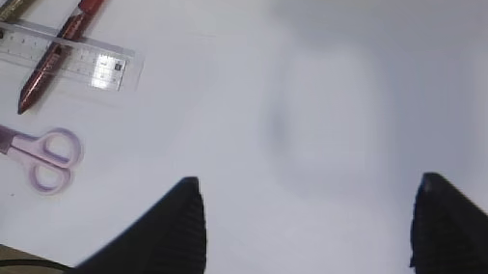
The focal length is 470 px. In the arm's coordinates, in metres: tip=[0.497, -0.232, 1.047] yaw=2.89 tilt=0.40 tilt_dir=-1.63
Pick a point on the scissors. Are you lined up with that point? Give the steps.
Scissors: at (31, 150)
Spot straight below the gripper: (326, 109)
Gap right in the image ≈ -0.240 m
Gap up in the image ≈ -0.034 m
Image right, in the arm's axes = (cos(yaw), sin(yaw)) = (cos(2.89), sin(2.89)) = (-0.969, 0.249)
Image up, in the arm's axes = (-sin(yaw), cos(yaw)) = (-0.249, -0.969)
Move = gap right · image right + gap up · image up = -0.240 · (-0.969, 0.249) + (-0.034) · (-0.249, -0.969) = (0.241, -0.027) m
Goal = tip + move = (0.497, -0.232) + (0.241, -0.027) = (0.738, -0.259) m
Distance to move = √(0.241² + (-0.027)²) = 0.243 m
Lined up (within 0.02 m)? 0.243 ≥ 0.02, so no
